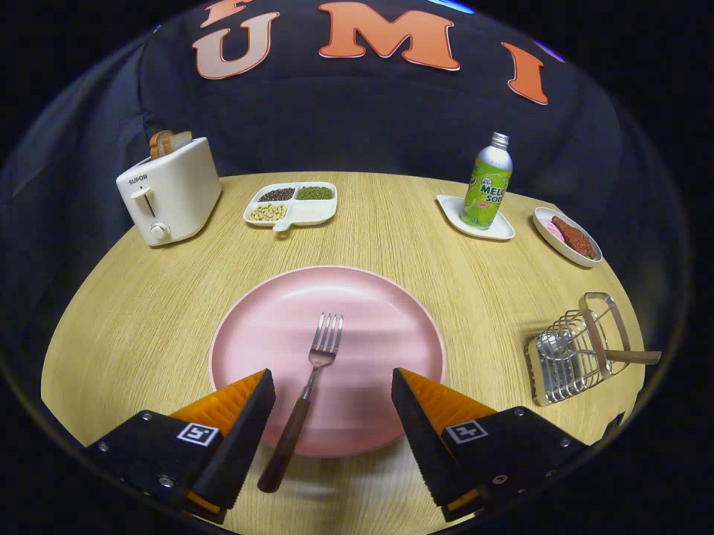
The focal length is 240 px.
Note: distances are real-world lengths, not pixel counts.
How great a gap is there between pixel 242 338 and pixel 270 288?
0.06 meters

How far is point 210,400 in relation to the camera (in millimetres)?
88

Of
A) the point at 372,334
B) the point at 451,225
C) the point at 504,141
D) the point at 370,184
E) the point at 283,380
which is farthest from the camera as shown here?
the point at 370,184

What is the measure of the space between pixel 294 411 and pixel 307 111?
665 millimetres

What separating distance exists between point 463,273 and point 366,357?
177mm

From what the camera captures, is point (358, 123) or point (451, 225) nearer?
point (451, 225)

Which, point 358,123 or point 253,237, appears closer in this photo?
point 253,237

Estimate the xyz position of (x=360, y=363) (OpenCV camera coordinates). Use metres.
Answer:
(0.004, 0.094, 0.193)

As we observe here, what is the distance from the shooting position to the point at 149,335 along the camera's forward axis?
190 mm

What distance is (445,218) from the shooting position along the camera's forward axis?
39.2 centimetres

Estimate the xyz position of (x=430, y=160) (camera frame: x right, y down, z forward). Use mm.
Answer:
(196, -320, 559)

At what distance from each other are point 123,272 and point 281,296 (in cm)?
30.3

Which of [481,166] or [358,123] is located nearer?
[481,166]

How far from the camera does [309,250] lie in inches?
12.18

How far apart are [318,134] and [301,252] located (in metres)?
0.43

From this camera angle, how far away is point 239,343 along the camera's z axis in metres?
0.19

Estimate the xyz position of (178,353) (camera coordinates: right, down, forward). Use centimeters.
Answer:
(-17.8, 9.8, 18.1)

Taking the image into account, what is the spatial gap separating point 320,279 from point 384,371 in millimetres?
122

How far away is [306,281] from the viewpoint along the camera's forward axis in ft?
0.80

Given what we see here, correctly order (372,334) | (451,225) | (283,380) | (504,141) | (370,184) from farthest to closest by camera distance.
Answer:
1. (370,184)
2. (451,225)
3. (504,141)
4. (372,334)
5. (283,380)

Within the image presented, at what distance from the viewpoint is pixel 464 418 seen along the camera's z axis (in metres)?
0.08

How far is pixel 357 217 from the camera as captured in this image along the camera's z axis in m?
0.37

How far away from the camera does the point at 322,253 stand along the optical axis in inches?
12.07
